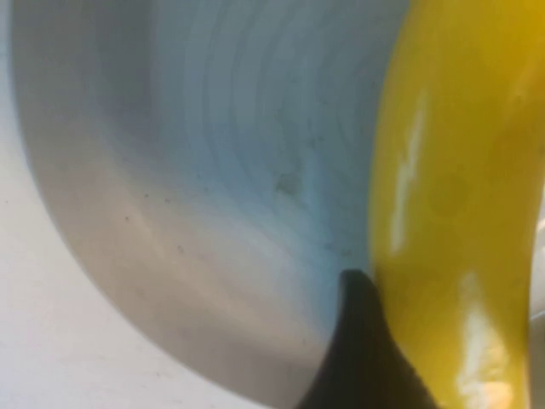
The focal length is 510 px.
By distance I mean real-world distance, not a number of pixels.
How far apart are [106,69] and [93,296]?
76mm

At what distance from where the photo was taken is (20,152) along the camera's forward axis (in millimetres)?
149

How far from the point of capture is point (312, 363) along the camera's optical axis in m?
0.176

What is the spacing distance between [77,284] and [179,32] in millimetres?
89

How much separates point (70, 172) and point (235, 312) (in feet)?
0.220

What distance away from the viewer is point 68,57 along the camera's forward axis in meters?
0.137

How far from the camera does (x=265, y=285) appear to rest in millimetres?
163

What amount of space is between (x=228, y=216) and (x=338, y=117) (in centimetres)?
4.3

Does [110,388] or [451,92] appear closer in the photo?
[451,92]

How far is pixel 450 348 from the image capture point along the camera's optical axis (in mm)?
130

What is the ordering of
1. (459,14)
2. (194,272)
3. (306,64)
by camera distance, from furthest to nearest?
(194,272), (306,64), (459,14)

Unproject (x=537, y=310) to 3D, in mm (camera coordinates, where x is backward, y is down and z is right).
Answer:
(-163, 32, 86)

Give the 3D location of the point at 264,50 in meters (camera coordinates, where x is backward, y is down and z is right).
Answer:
(-0.132, -0.041, 0.000)

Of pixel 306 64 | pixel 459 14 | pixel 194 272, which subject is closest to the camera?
pixel 459 14

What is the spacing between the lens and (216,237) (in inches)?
6.17

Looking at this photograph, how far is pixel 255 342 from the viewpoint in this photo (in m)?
0.173

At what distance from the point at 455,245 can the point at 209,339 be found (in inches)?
3.50

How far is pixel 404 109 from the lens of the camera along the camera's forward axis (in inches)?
4.64

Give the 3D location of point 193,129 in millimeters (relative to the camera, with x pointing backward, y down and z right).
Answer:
(-142, -22, -20)

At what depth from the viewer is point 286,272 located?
0.161 meters

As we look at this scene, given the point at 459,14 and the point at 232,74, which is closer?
the point at 459,14

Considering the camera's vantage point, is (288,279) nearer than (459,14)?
No

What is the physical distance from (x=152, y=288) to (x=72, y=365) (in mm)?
47
